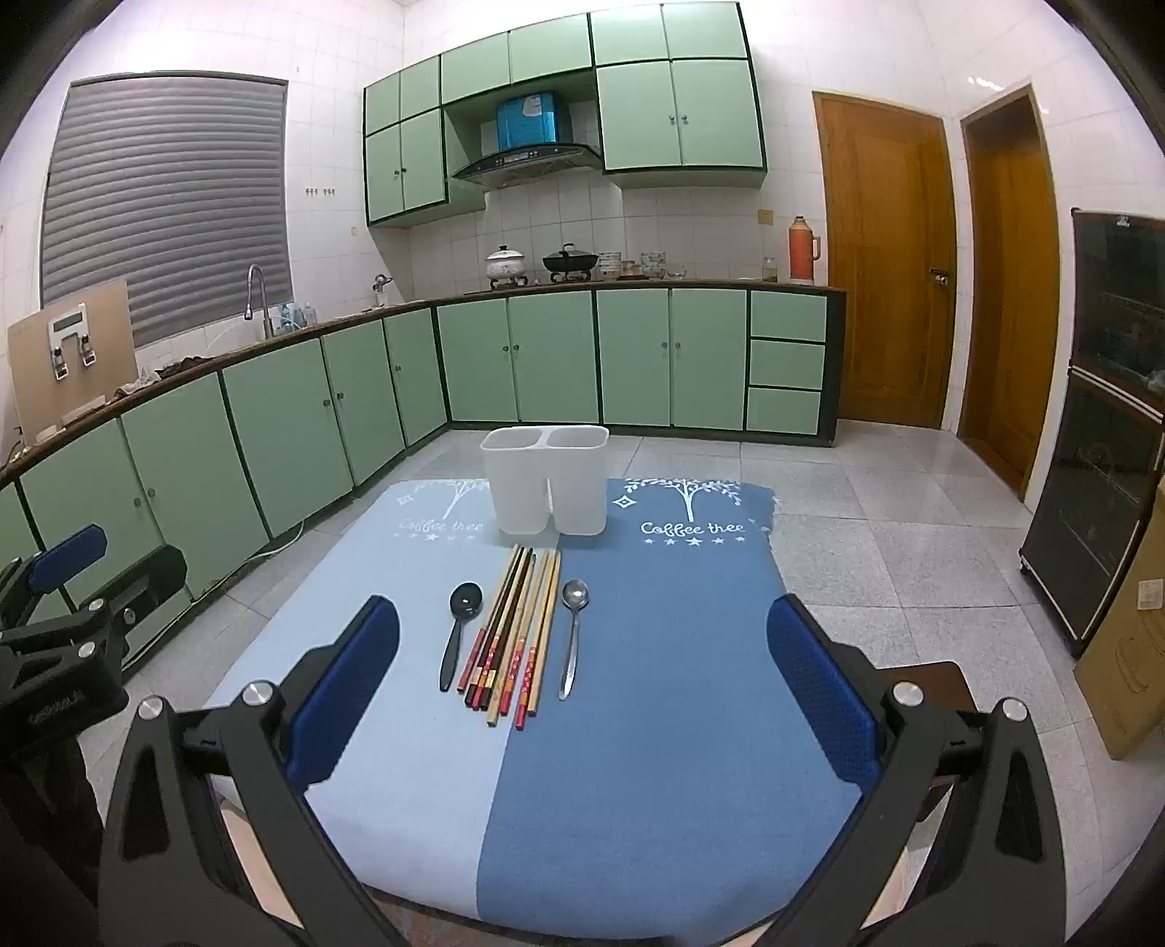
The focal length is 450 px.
The real width of the white two-compartment utensil holder @ (531, 465) is roughly 14.2 centimeters.
Along the camera's viewing axis, the sink tap is 140.4 centimeters out.
